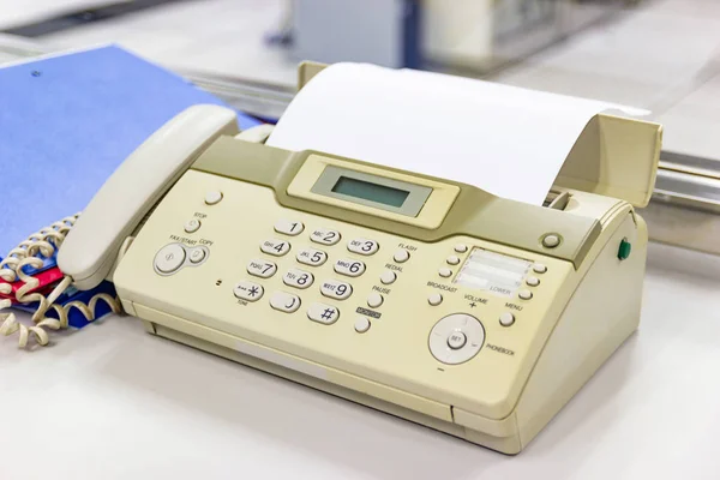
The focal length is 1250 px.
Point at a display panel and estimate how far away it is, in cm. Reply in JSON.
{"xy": [372, 190], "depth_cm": 76.2}
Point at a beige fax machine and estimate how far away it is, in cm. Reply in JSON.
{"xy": [381, 269], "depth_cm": 71.7}
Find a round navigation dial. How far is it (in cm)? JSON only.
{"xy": [456, 339], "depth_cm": 67.5}
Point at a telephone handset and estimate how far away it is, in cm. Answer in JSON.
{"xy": [137, 191], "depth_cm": 80.9}
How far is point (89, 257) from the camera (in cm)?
78.4
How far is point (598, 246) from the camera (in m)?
0.704
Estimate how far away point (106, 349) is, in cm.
78.4
